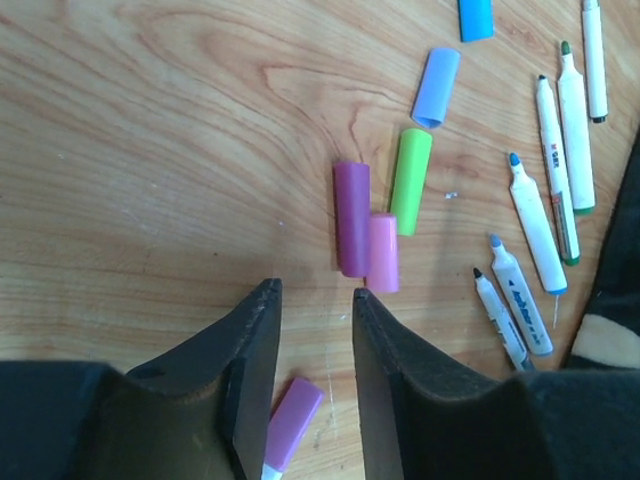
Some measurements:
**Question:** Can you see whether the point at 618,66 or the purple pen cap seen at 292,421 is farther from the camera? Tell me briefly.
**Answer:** I'd go with the point at 618,66.

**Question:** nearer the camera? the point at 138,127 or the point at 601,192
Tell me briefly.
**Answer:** Pretty sure it's the point at 138,127.

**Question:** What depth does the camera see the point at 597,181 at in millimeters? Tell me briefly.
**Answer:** I'd estimate 319mm.

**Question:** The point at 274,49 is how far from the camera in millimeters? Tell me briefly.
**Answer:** The point at 274,49 sits about 139mm away.

